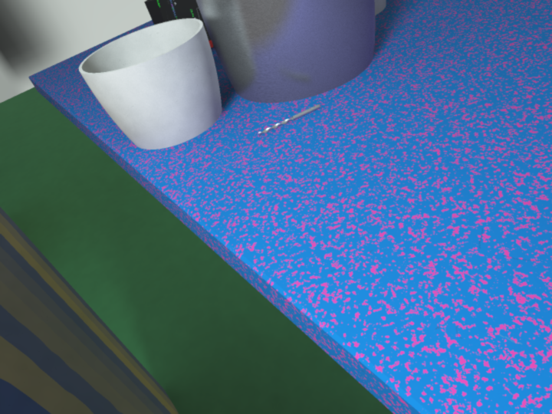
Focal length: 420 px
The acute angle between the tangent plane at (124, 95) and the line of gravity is 4°.
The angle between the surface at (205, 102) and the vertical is 10°.
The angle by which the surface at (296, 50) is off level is 86°.
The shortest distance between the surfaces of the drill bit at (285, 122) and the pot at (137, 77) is 0.059 metres.
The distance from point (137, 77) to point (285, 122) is 0.122 metres.
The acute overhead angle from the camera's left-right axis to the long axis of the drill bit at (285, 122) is 24°.
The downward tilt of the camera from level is 38°.
